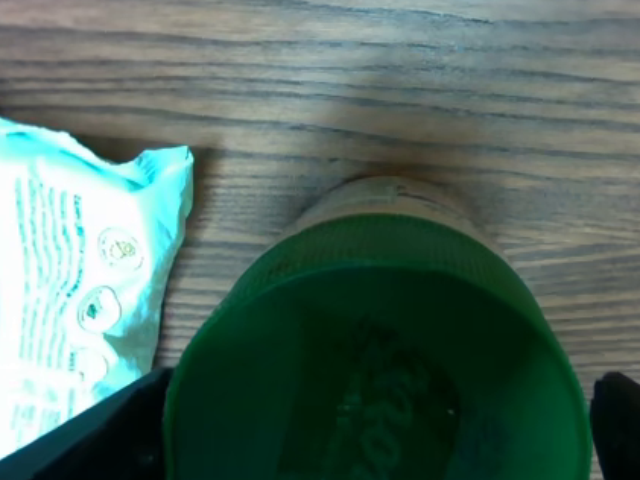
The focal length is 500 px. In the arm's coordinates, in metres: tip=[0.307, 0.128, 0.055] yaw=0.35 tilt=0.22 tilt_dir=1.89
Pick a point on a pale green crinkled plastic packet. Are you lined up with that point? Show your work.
Pale green crinkled plastic packet: pixel (49, 225)
Going straight down, the gripper lands at: (392, 395)
Error right in the image ≈ -0.089 m
Error up in the image ≈ 0.024 m
Image right, in the arm's axes = (cos(yaw), sin(yaw)) = (cos(0.35), sin(0.35)) = (0.939, 0.343)
Image up, in the arm's axes = (-sin(yaw), cos(yaw)) = (-0.343, 0.939)
Move = error right × image right + error up × image up = -0.089 × (0.939, 0.343) + 0.024 × (-0.343, 0.939) = (-0.092, -0.008) m
Goal = tip + move = (0.307, 0.128) + (-0.092, -0.008) = (0.215, 0.120) m
Distance to move = √((-0.092)² + (-0.008)²) = 0.092 m
Lined up (within 0.02 m)? 0.092 ≥ 0.02, so no
